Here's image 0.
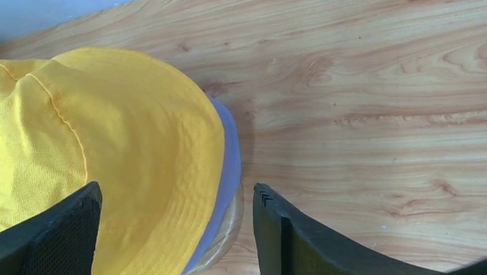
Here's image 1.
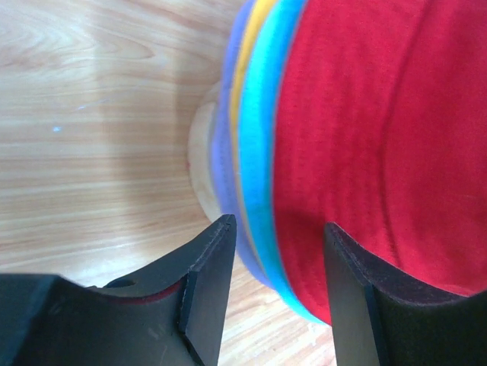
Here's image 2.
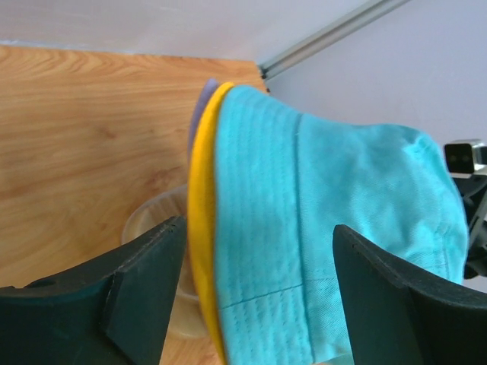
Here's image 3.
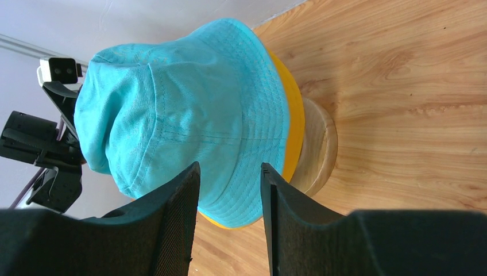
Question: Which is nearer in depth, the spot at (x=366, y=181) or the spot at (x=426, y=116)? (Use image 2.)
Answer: The spot at (x=366, y=181).

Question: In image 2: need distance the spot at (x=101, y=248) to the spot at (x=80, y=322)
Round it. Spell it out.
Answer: Twenty-five centimetres.

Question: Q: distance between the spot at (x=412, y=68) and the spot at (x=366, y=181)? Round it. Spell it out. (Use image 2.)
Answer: Fifty-three centimetres.

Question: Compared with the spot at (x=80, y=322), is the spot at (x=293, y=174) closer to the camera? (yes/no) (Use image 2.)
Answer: No.

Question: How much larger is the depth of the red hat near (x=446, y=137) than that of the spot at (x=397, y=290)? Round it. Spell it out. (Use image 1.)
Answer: Five centimetres.

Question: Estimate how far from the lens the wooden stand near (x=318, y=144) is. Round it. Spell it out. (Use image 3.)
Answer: Thirty-one centimetres.

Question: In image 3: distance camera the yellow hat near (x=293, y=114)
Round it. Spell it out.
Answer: Twenty-four centimetres.

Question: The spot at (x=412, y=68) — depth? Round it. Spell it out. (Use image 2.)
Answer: Sixty centimetres.

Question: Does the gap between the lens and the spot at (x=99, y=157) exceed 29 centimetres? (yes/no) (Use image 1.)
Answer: No.

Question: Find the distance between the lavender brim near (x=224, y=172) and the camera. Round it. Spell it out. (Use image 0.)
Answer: Thirty-one centimetres.

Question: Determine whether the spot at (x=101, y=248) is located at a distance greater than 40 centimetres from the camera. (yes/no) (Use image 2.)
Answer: No.

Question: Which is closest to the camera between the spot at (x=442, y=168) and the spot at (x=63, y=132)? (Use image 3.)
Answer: The spot at (x=442, y=168).

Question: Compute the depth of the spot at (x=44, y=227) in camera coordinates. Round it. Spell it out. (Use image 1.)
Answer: Nineteen centimetres.

